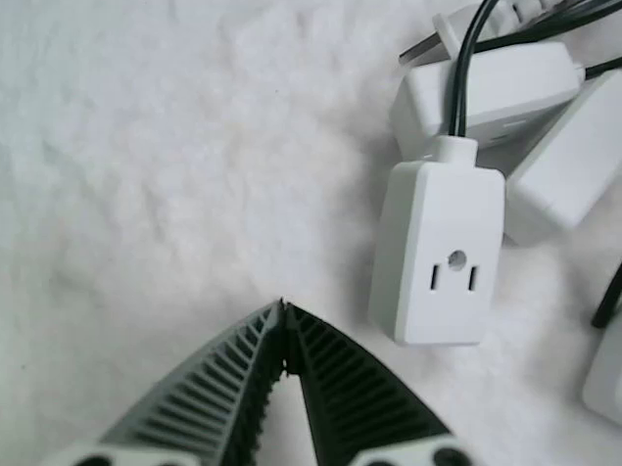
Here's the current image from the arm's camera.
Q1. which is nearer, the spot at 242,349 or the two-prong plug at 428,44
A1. The spot at 242,349.

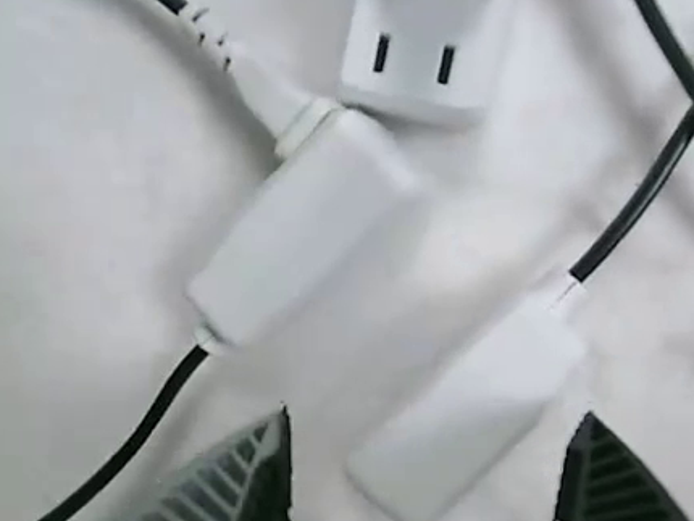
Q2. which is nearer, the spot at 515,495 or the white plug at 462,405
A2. The white plug at 462,405.

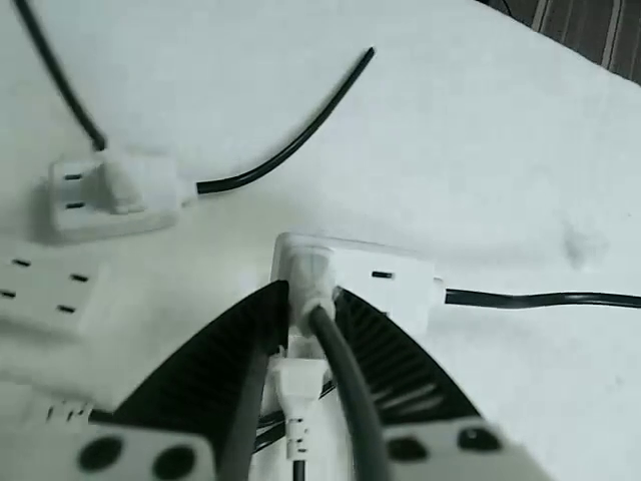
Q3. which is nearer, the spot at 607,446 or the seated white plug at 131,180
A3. The seated white plug at 131,180.

